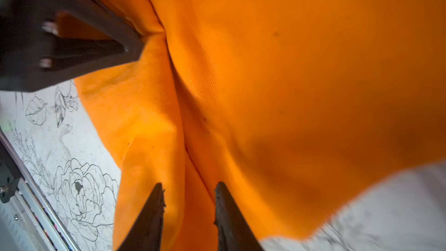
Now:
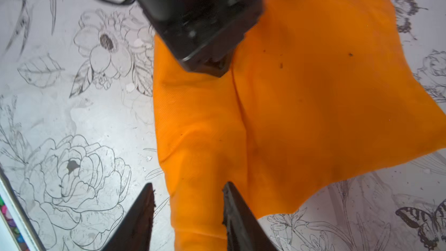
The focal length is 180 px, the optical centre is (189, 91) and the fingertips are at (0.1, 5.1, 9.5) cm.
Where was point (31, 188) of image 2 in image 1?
[62, 208]
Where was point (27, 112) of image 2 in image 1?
[41, 148]
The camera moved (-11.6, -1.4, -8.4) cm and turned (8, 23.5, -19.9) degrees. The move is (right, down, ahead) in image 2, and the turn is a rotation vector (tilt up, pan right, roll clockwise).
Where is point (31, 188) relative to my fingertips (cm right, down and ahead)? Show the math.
Same point in image 1: (62, 208)
Lens distortion: small
Without the rotation = (62, 208) rotated by (-8, -23.5, 19.9) degrees = (-232, 235)
Disparity in x = -232 - 31 = -263 px
Pixels from centre = -232 - 189 = -421 px
Depth = (focal length * move right - pixels from centre * move ahead) / disparity = (180 * (-11.6) - (-421) * (-8.4)) / (-263) = (-2088 - 3536.4) / (-263) = -5624.4 / (-263) = 21.4 cm
Right of the camera: about -18.8 cm
Down from the camera: about 10.8 cm
Offset = (right, down, depth) - fingertips = (-18.8, 10.8, 21.4) - (0.1, 5.1, 9.5) = (-18.9, 5.7, 11.9) cm
Between the fingers? no
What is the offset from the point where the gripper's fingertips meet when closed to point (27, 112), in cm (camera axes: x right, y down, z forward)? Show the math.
Same point in image 1: (41, 148)
Lens distortion: small
Without the rotation = (41, 148) rotated by (-8, -23.5, 19.9) degrees = (-213, 112)
Disparity in x = -213 - 27 = -240 px
Pixels from centre = -213 - 189 = -402 px
Depth = (focal length * move right - pixels from centre * move ahead) / disparity = (180 * (-11.6) - (-402) * (-8.4)) / (-240) = (-2088 - 3376.8) / (-240) = -5464.8 / (-240) = 22.8 cm
Right of the camera: about -20.5 cm
Down from the camera: about 2.5 cm
Offset = (right, down, depth) - fingertips = (-20.5, 2.5, 22.8) - (0.1, 5.1, 9.5) = (-20.6, -2.6, 13.3) cm
Between the fingers? no
